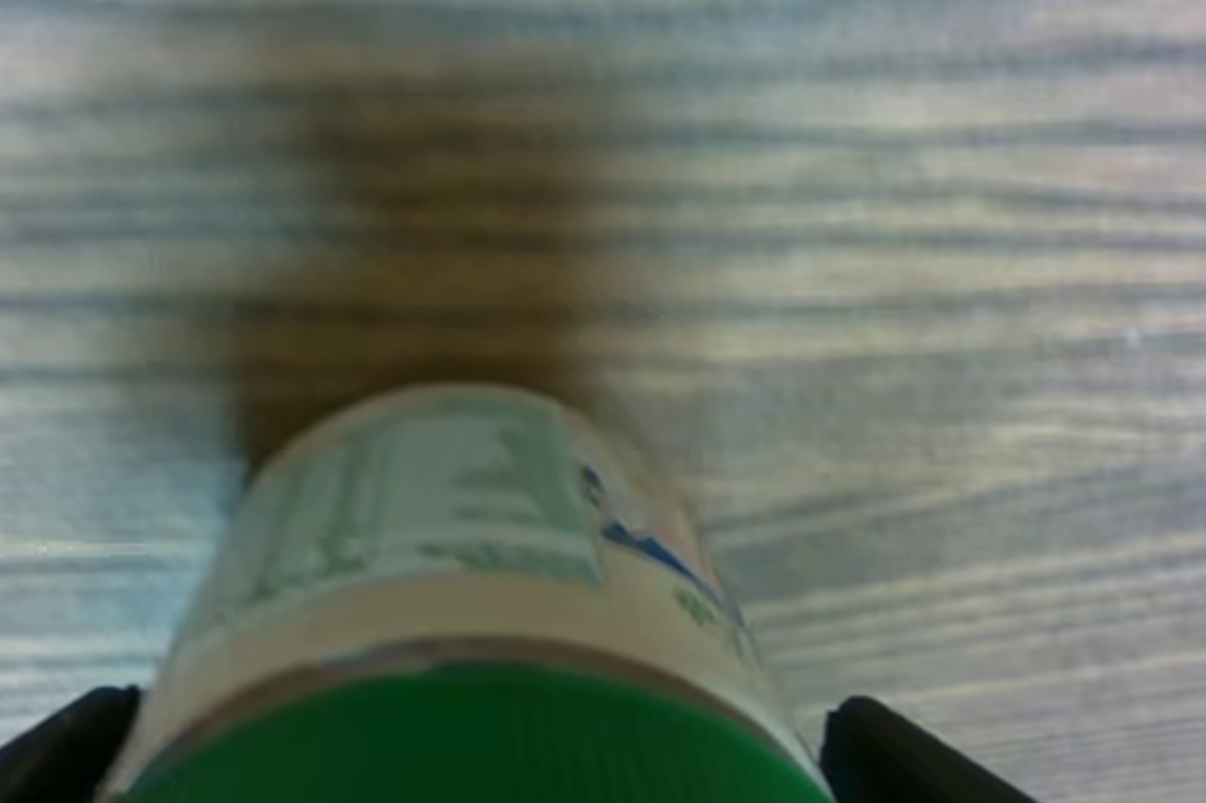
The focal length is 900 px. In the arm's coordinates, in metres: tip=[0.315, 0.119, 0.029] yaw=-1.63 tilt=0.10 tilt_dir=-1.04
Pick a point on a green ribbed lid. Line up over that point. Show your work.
Green ribbed lid: pixel (534, 790)
Spot straight below the gripper: (472, 563)
Gap right in the image ≈ 0.001 m
Gap up in the image ≈ 0.023 m, ignoring height (the point only appears below the landing spot because of the viewpoint)
Image right, in the arm's axes = (cos(yaw), sin(yaw)) = (cos(-1.63), sin(-1.63)) = (-0.059, -0.998)
Image up, in the arm's axes = (-sin(yaw), cos(yaw)) = (0.998, -0.059)
Move = gap right × image right + gap up × image up = 0.001 × (-0.059, -0.998) + 0.023 × (0.998, -0.059) = (0.023, -0.002) m
New position = tip + move = (0.315, 0.119) + (0.023, -0.002) = (0.338, 0.117) m
Length of the move = √(0.023² + (-0.002)²) = 0.023 m
Lined up before moving (within 0.02 m)? 0.023 ≥ 0.02, so no
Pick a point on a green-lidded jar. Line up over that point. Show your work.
Green-lidded jar: pixel (459, 724)
Spot straight below the gripper: (472, 563)
Gap right in the image ≈ -0.004 m
Gap up in the image ≈ 0.025 m, ignoring height (the point only appears below the landing spot because of the viewpoint)
Image right, in the arm's axes = (cos(yaw), sin(yaw)) = (cos(-1.63), sin(-1.63)) = (-0.059, -0.998)
Image up, in the arm's axes = (-sin(yaw), cos(yaw)) = (0.998, -0.059)
Move = gap right × image right + gap up × image up = -0.004 × (-0.059, -0.998) + 0.025 × (0.998, -0.059) = (0.025, 0.003) m
New position = tip + move = (0.315, 0.119) + (0.025, 0.003) = (0.340, 0.122) m
Length of the move = √(0.025² + 0.003²) = 0.025 m
Lined up before moving (within 0.02 m)? 0.025 ≥ 0.02, so no
